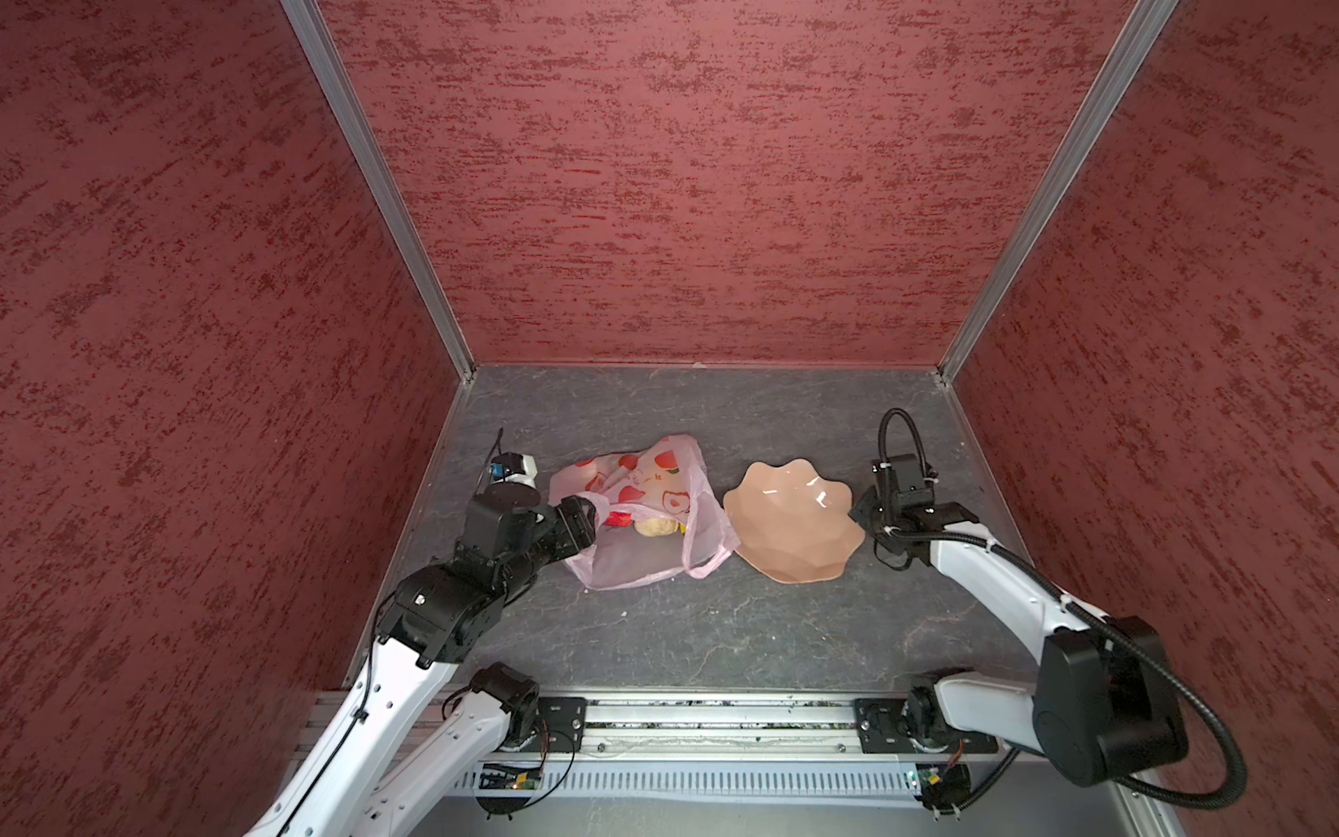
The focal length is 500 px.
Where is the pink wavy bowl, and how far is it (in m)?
(791, 522), 0.973 m
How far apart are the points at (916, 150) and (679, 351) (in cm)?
63.4
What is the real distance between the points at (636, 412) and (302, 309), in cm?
62.7
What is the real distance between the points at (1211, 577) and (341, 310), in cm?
131.1
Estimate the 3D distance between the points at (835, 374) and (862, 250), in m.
0.314
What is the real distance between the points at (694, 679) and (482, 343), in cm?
88.9
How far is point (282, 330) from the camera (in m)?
0.701
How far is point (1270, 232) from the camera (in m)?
0.587
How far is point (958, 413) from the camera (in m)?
1.220
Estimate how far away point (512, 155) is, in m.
0.879
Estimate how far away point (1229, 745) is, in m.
0.364
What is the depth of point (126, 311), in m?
0.507
